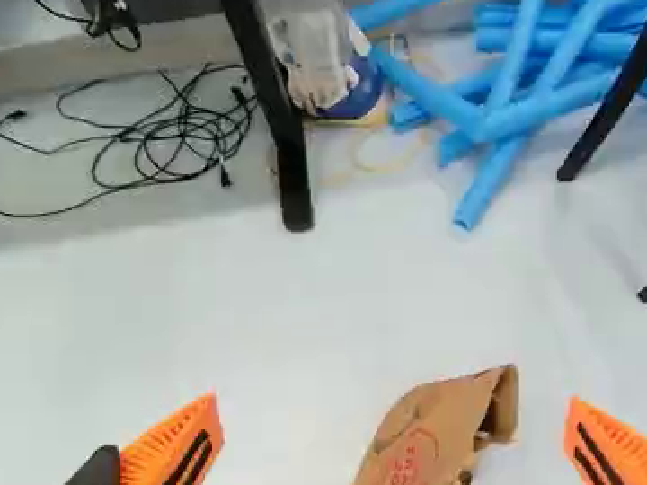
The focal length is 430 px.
**Question:** The surface at <527, 47> and the surface at <144, 257>: distance? Measure in cm.
**Answer:** Around 103.7 cm, point to point.

**Question:** What's the camera's distance to the surface at <527, 47>? Measure in cm.
**Answer:** Estimated at 105.6 cm.

**Question:** Guess how far the surface at <324, 406> is from the lens. Measure in cm.
**Answer:** The surface at <324, 406> sits about 83.2 cm away.

**Question:** The surface at <144, 257>: how much farther than the surface at <617, 110>? Measure in cm.
**Answer:** Approximately 25.1 cm.

**Question:** In this picture, how far from the camera is the surface at <205, 295>? Measure in cm.
**Answer:** 100.9 cm or so.

**Question:** What's the depth of the surface at <106, 290> in this frame? Measure in cm.
**Answer:** 105.8 cm, roughly.

**Question:** Give the 3D distance separating the surface at <617, 110> and the surface at <407, 153>. Measure in cm.
**Answer:** About 48.2 cm apart.

**Question:** What's the depth of the surface at <407, 153> in this frame? Measure in cm.
**Answer:** The surface at <407, 153> sits about 113.9 cm away.

